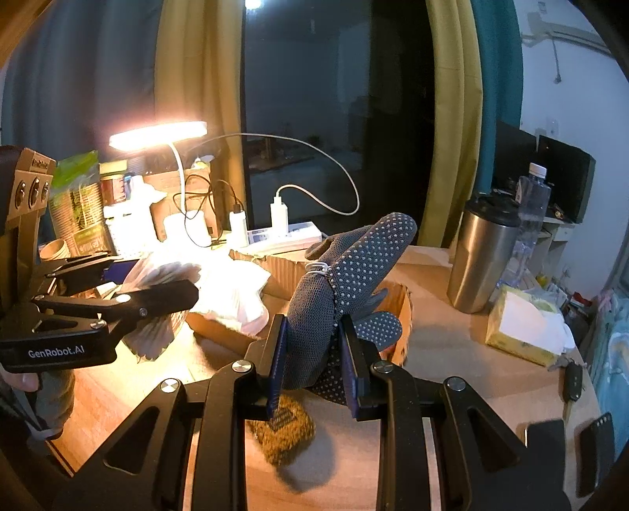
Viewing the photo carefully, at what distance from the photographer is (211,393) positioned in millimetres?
61

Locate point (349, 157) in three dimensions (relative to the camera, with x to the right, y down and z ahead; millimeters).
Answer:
(140, -358, 808)

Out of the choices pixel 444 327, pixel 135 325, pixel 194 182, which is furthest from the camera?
pixel 194 182

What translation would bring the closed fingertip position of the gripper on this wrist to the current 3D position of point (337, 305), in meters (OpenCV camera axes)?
(0.012, -0.013, -0.016)

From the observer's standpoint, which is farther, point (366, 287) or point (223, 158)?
point (223, 158)

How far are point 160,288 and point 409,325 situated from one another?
0.211 metres

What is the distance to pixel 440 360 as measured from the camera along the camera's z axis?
0.809 feet

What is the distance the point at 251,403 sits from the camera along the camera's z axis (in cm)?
6.4

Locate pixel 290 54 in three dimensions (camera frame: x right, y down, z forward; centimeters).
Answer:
(-6.6, -66.2, 58.6)

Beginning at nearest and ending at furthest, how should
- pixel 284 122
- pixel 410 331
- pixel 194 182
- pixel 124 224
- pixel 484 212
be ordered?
1. pixel 410 331
2. pixel 484 212
3. pixel 124 224
4. pixel 194 182
5. pixel 284 122

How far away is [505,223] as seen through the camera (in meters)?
0.222

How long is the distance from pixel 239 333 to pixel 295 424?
0.100 metres

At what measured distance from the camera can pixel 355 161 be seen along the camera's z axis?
2.702 ft

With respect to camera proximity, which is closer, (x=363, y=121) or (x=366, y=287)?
(x=366, y=287)

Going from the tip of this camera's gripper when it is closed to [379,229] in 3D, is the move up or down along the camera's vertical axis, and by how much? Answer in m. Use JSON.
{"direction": "up", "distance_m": 0.052}

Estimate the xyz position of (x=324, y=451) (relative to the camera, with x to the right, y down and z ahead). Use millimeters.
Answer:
(12, 178, 170)

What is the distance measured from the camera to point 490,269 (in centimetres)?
25.9

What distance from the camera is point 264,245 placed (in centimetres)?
45.5

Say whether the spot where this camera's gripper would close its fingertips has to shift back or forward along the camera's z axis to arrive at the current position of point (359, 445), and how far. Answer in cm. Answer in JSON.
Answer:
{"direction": "forward", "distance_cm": 4.3}

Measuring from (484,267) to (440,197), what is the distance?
61.1cm

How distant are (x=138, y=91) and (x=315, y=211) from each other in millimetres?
722

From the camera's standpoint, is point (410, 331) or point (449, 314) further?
point (449, 314)

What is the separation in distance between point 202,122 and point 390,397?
14.19 inches

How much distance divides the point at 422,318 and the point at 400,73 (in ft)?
2.989

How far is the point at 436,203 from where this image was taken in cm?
79.0

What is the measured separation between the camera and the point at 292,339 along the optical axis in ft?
0.357

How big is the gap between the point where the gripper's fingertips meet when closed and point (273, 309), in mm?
213
